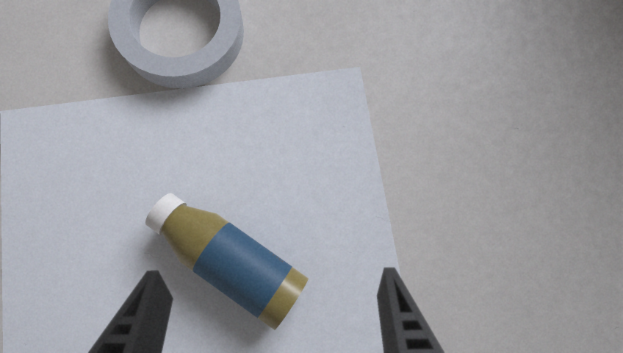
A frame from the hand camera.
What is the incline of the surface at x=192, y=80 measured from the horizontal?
~90 deg

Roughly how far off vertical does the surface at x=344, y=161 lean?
~90 deg

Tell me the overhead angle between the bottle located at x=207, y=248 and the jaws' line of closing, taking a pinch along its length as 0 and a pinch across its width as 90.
~35 deg

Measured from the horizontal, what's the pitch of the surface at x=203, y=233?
~16 deg

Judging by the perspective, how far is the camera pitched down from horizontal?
~78 deg

